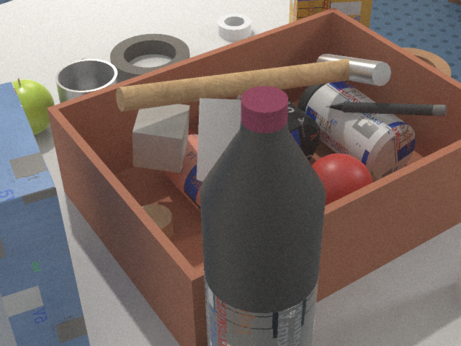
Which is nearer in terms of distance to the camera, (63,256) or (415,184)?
(63,256)

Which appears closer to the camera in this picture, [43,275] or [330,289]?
[43,275]

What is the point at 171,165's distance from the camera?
0.801 meters

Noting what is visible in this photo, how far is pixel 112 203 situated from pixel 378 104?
1.064 ft

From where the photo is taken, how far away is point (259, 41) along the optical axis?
913mm

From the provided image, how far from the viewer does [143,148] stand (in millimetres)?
787

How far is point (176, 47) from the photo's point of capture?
1083 mm

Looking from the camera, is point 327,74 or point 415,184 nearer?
point 415,184

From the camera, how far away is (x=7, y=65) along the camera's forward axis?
1098 millimetres

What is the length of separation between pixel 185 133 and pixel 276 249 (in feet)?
1.078

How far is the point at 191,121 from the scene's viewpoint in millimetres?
921

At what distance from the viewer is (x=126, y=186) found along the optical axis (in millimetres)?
879

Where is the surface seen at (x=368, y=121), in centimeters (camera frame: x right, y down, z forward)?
(15.7, -5.9, 84.8)

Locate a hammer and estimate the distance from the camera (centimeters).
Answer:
(251, 79), 80.7 centimeters

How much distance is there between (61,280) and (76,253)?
180mm

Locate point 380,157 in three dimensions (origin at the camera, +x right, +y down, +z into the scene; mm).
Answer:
(170, -18, 840)

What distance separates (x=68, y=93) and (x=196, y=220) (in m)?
0.234

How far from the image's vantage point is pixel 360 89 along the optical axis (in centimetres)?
97.0
